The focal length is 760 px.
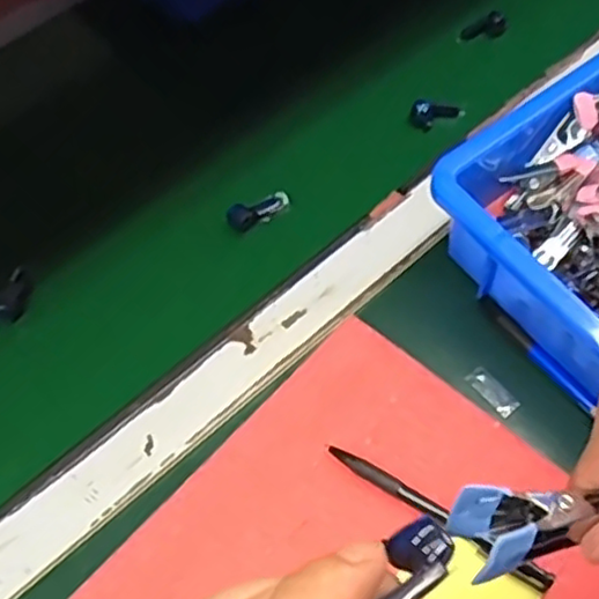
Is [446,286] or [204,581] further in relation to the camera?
[446,286]

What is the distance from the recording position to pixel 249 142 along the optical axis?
2.992 ft

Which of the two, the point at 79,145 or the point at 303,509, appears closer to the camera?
the point at 303,509

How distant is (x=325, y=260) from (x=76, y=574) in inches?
9.37

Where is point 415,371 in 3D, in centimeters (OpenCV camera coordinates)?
(7.0, 4.4, 44.9)

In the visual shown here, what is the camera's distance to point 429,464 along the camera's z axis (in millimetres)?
420

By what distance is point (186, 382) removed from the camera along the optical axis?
0.468m

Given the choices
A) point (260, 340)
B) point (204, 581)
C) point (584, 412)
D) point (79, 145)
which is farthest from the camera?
point (79, 145)

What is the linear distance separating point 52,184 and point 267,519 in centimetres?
67.3

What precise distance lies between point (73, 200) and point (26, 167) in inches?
2.42

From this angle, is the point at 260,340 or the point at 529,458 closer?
the point at 529,458

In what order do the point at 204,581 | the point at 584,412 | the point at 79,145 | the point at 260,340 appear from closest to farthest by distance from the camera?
the point at 204,581, the point at 584,412, the point at 260,340, the point at 79,145

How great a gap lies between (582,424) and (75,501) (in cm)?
29.8

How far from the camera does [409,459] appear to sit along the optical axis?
0.423 m

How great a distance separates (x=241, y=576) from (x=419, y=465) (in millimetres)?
115

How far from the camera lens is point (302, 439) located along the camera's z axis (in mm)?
435

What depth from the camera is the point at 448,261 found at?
1.618 feet

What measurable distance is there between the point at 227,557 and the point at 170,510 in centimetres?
4.3

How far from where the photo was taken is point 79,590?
0.401 metres

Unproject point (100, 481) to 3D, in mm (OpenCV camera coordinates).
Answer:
(-112, 105, 441)

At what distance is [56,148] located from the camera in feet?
3.122

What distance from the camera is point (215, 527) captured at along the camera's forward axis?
0.412 m

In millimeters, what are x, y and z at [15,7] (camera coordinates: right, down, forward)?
(-213, -220, 646)
